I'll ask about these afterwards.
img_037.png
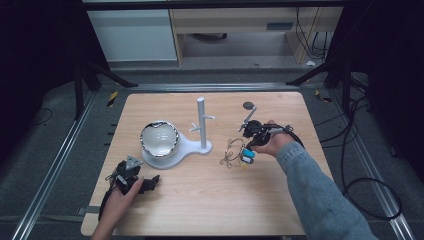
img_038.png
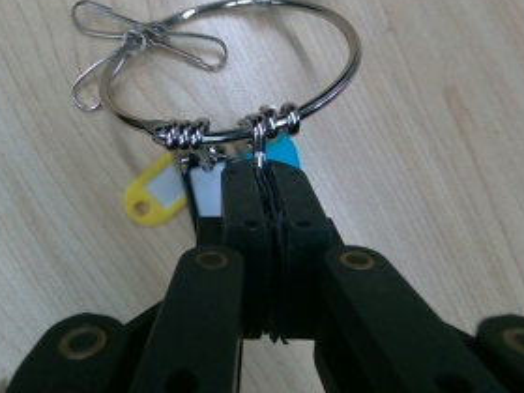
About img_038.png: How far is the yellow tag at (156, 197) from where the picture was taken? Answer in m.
0.167 meters, roughly.
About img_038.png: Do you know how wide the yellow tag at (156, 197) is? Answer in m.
0.026 meters, roughly.
